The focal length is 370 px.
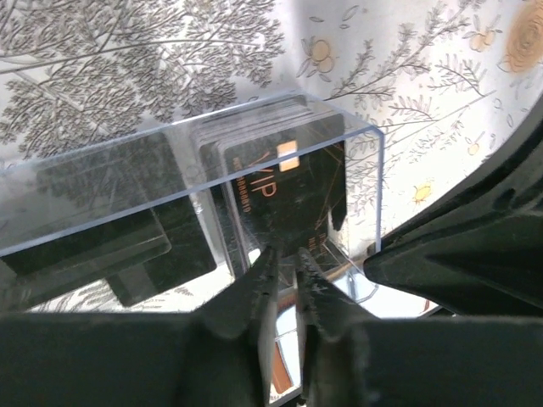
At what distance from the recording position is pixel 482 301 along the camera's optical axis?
14.1cm

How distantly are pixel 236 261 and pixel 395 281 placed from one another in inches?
2.91

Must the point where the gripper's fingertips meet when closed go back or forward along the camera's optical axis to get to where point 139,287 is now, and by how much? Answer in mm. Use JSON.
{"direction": "forward", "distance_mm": 50}

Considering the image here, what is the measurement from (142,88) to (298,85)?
0.237ft

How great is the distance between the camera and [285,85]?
177 millimetres

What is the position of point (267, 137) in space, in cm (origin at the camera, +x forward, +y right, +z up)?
(14.8, -0.1, 2.7)

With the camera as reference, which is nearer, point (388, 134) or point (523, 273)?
point (523, 273)

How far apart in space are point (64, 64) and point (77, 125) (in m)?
0.024

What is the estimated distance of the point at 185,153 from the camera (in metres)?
0.148

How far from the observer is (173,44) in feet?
0.492

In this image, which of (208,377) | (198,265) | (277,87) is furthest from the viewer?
(198,265)

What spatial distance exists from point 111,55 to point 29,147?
4.9 cm

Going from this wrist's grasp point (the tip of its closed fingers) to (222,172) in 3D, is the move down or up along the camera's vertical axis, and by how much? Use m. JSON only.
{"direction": "up", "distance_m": 0.031}

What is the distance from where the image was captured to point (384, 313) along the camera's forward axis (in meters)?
0.317

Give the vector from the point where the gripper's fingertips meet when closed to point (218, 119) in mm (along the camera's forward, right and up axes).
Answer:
(19, -30, 59)

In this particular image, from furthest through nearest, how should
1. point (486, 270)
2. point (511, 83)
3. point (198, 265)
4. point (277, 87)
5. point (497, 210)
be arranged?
point (511, 83)
point (198, 265)
point (277, 87)
point (486, 270)
point (497, 210)

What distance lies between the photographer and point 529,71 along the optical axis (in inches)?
9.36

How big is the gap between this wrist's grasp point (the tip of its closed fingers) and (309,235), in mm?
31

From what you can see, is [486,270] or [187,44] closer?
[486,270]

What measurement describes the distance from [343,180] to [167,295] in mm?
122

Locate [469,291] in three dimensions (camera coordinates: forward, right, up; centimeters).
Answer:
(14.2, 8.0, -3.5)

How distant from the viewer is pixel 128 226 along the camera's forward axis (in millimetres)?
179

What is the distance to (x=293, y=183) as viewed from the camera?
0.514ft

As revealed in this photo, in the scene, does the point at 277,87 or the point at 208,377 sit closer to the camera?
the point at 208,377

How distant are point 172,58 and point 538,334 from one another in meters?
0.155

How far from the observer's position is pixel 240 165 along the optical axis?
0.133 metres

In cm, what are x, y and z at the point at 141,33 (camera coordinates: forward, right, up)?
(14.4, -5.0, 6.6)
